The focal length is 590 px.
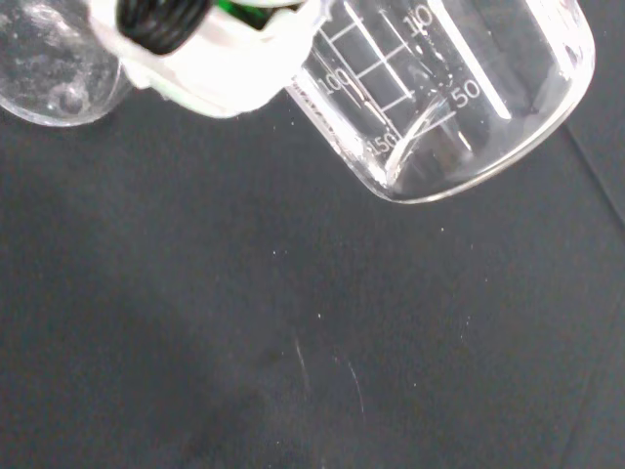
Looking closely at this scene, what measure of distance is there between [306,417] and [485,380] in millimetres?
144

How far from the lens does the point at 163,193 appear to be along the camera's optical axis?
0.885ft

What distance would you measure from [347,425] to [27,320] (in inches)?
6.43

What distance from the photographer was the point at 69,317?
23.6 centimetres

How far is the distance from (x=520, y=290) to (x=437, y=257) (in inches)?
3.35

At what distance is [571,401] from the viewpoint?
438 mm

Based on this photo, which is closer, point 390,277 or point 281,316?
point 281,316

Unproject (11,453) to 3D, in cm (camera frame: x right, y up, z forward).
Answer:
(-10.9, -7.8, 21.5)

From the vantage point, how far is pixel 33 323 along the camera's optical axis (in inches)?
8.97

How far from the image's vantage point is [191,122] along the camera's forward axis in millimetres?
286

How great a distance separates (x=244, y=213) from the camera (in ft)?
0.97

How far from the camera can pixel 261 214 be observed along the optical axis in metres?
0.30

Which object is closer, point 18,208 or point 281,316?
point 18,208

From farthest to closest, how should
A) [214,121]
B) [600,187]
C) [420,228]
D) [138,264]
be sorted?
[600,187] → [420,228] → [214,121] → [138,264]

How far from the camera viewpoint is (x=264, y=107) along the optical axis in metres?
0.32

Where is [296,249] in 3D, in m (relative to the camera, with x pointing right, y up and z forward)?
(-0.010, -0.008, 0.310)

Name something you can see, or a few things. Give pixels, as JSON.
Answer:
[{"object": "clear graduated glass beaker", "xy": [460, 88]}]

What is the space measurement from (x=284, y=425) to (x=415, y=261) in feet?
0.43
